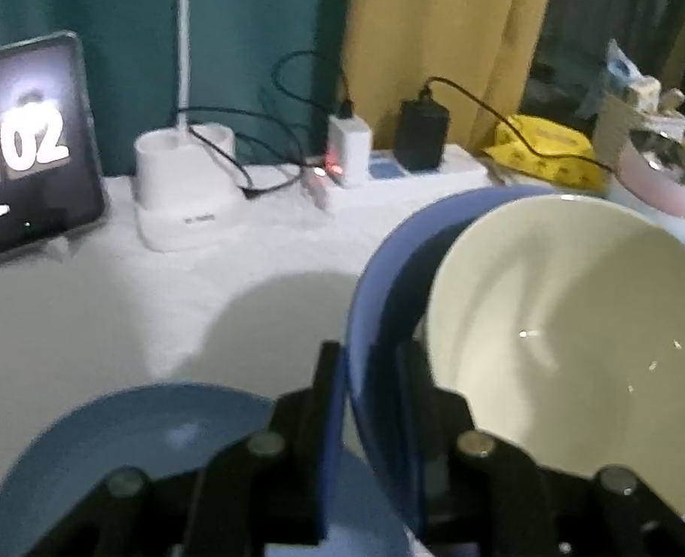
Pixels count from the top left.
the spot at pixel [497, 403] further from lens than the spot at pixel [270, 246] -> no
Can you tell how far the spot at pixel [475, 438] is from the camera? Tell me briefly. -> It's roughly 8.0 cm from the lens.
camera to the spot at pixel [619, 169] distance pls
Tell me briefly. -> Somewhere near 39.6 cm.
